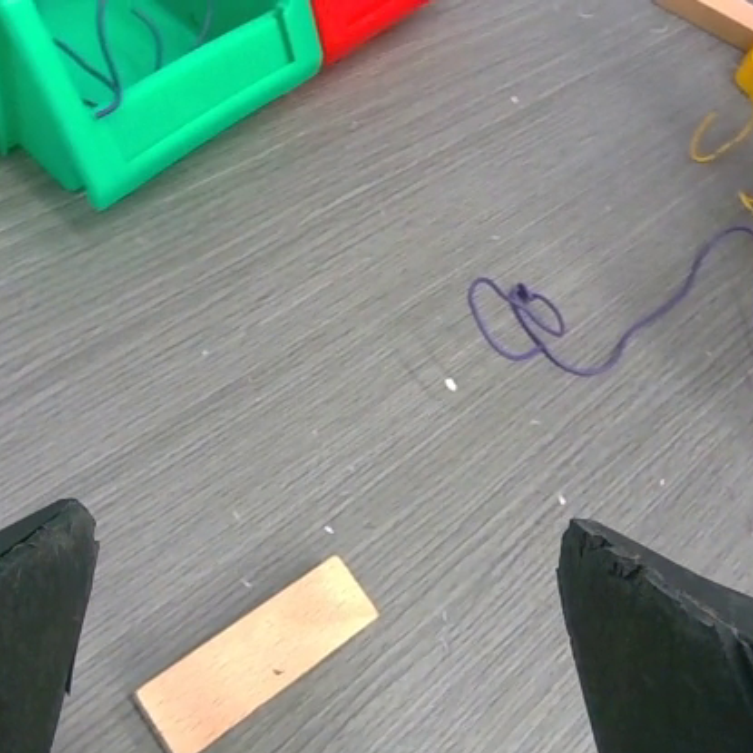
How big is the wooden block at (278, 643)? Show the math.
Actual size ≈ 7.5 cm
Opposite edges: (154, 731), (360, 586)
Size in the image = sqrt((360 - 154)^2 + (731 - 586)^2) = 252 px
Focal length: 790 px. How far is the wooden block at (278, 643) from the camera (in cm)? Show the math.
Depth = focal length * actual size / size in the image = 790 * 7.5 / 252 = 23.5 cm
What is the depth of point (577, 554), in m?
0.137
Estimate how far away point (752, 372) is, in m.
0.360
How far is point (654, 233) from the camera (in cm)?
38.0
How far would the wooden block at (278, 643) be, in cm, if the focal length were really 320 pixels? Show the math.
Depth = focal length * actual size / size in the image = 320 * 7.5 / 252 = 9.5 cm
